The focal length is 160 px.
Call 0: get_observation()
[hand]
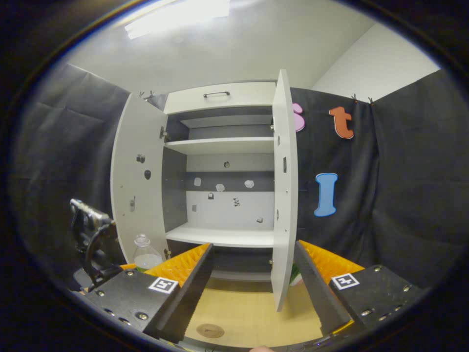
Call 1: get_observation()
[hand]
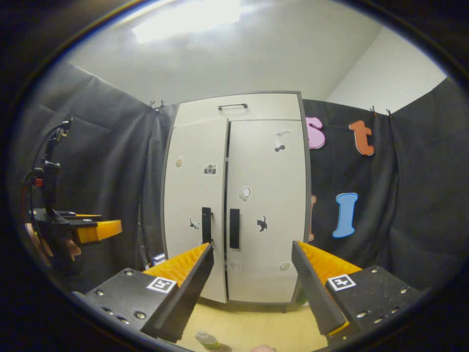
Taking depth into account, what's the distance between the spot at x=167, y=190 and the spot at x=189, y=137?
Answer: 21.6 centimeters
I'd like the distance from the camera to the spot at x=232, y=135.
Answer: 50.3 centimeters
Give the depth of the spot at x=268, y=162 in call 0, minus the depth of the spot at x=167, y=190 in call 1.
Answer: 27.6 centimeters
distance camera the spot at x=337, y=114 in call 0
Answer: 82.2 centimeters
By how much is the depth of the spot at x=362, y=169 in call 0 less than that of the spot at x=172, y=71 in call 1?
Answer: 74.5 centimeters
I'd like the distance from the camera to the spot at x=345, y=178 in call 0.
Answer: 81.4 centimeters
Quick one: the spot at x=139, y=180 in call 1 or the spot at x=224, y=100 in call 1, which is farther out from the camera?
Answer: the spot at x=139, y=180 in call 1
